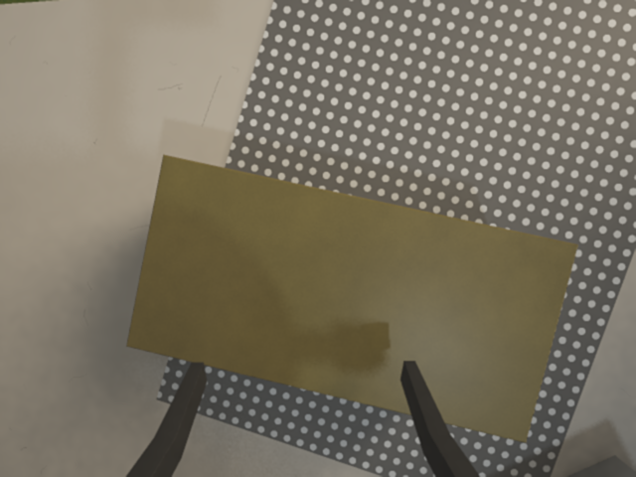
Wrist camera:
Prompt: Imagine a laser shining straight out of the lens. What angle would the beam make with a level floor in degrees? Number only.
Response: 86

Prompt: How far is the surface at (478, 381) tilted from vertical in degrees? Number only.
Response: 90

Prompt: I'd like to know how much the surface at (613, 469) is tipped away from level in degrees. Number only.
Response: 90

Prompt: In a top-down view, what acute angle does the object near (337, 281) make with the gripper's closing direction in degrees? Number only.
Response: 12

